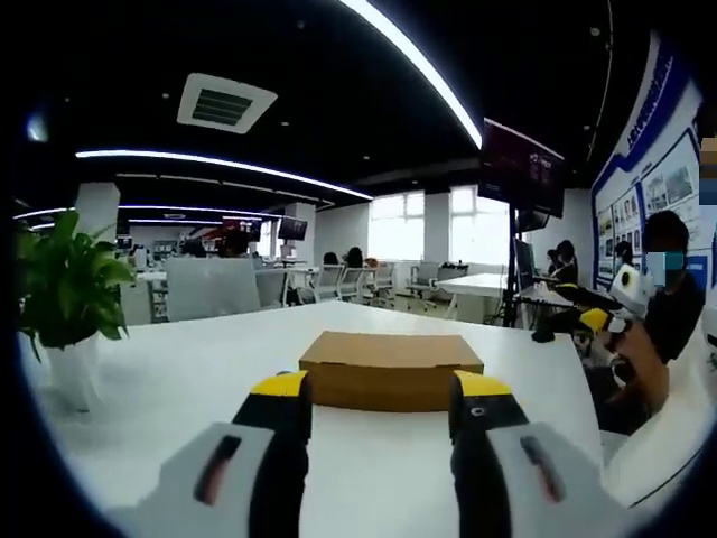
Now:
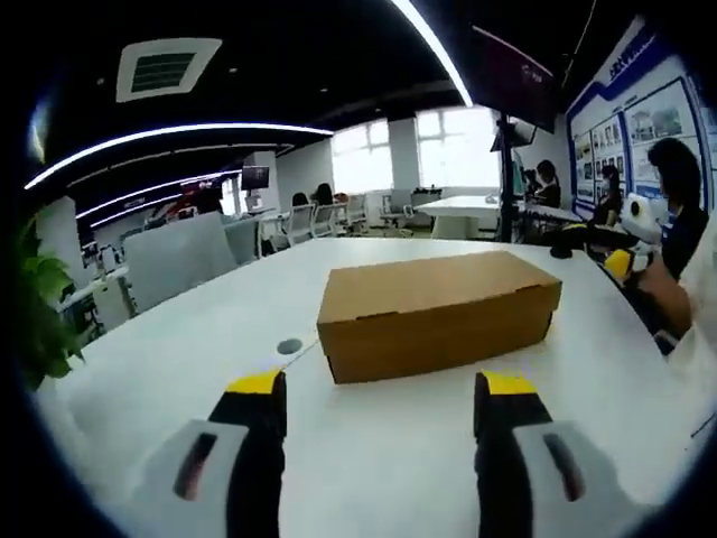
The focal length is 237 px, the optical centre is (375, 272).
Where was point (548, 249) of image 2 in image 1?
[531, 333]
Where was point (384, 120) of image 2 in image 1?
[421, 192]
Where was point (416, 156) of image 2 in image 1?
[448, 231]
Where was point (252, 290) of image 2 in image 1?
[269, 332]
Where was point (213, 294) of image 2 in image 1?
[237, 326]
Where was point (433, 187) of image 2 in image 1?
[460, 263]
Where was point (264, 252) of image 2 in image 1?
[289, 301]
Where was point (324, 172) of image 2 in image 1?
[359, 234]
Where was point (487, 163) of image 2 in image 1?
hidden
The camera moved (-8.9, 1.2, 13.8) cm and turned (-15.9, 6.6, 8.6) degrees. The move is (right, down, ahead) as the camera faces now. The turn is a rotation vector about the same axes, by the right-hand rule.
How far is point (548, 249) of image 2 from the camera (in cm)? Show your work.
Match in image 1: (531, 333)
Lens distortion: too large to triangulate
Estimated depth ≈ 64.3 cm
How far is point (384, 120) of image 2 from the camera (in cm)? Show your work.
Match in image 1: (421, 192)
Lens distortion: too large to triangulate
Estimated depth ≈ 454.5 cm
